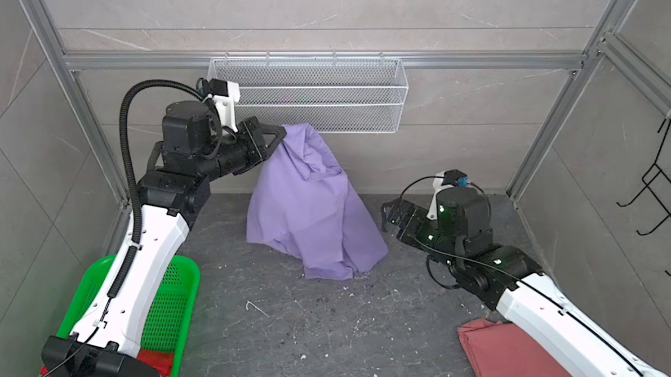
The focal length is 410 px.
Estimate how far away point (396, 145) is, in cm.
115.4
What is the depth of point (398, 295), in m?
1.011
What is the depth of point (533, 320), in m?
0.504
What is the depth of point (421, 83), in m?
0.999
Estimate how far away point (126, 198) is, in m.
1.245
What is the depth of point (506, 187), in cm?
126.2
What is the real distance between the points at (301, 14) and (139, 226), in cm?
60.1
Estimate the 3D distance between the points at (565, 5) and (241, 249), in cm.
91.8
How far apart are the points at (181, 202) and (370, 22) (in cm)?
62.8
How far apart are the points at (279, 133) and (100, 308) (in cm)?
39.9
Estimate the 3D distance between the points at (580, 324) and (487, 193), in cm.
83.4
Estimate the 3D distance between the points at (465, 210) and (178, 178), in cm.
38.9
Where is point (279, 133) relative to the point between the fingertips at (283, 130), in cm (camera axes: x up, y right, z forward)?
-0.6, -0.5, -1.0
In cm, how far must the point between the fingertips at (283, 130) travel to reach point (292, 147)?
3.4
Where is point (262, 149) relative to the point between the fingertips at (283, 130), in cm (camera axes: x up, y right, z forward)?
-5.0, -2.8, -8.9
